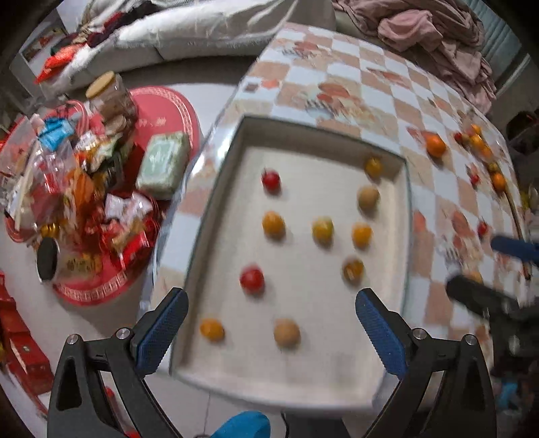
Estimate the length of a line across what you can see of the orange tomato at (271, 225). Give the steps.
True size ≈ 2.2 cm
Edge pixels: (262, 225), (285, 225)
Size in pixels = 285 − 262 = 23 px
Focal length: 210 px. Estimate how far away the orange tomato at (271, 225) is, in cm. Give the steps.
Distance from the camera = focal length × true size / size in pixels = 210 × 2.2 / 23 = 20.1 cm
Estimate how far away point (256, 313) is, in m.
0.19
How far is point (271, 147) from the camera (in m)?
0.24
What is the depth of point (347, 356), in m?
0.18
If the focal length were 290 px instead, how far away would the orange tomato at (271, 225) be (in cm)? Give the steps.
Distance from the camera = focal length × true size / size in pixels = 290 × 2.2 / 23 = 27.7 cm
